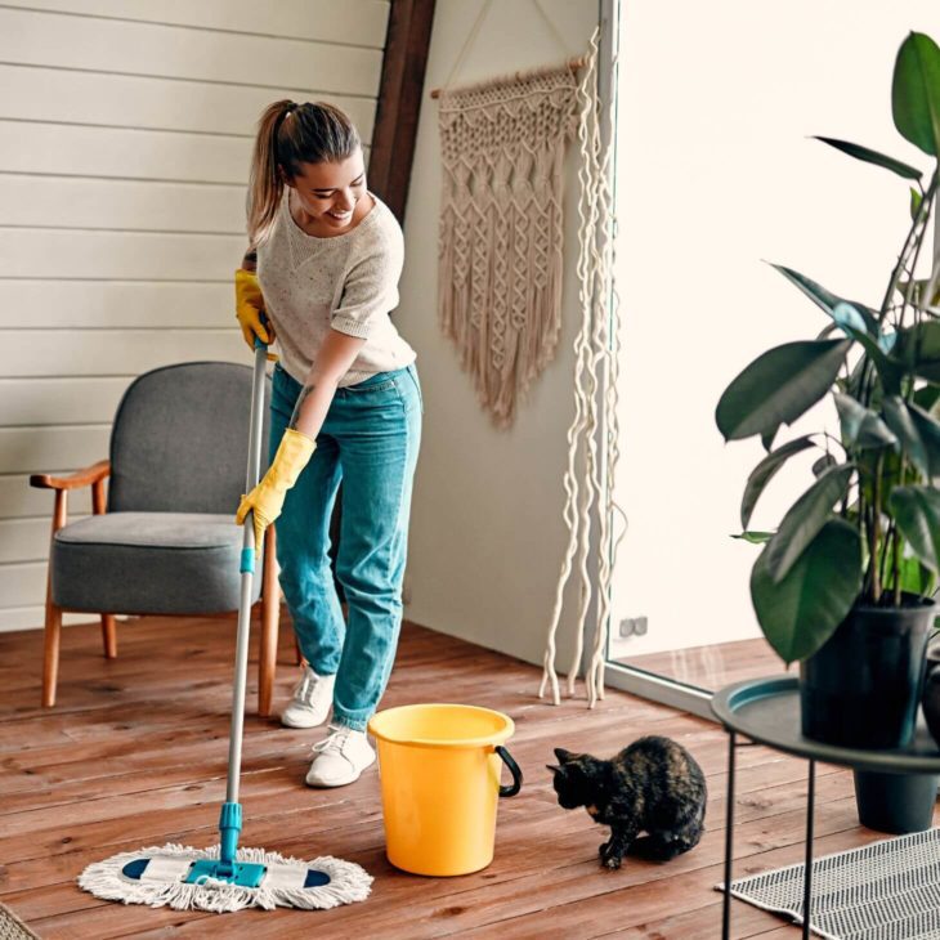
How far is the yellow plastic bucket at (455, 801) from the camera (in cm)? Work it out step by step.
Edges: (445, 703), (445, 877)
Actual size ≈ 28.1 cm
Apparent size = 877 − 703 = 174 px
Focal length ≈ 1340 px
Depth = focal length × actual size ÷ apparent size = 1340 × 28.1 ÷ 174 = 216.4 cm
